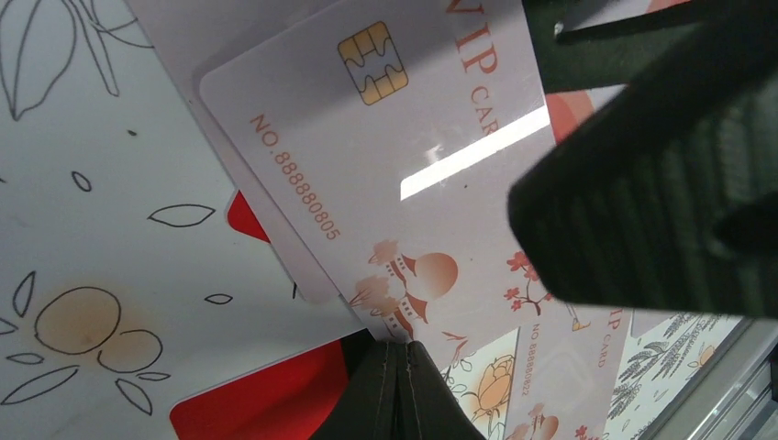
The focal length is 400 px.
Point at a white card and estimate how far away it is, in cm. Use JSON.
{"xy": [358, 132], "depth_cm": 7.5}
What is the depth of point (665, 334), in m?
0.16
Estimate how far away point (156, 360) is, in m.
0.07
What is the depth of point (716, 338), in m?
0.19
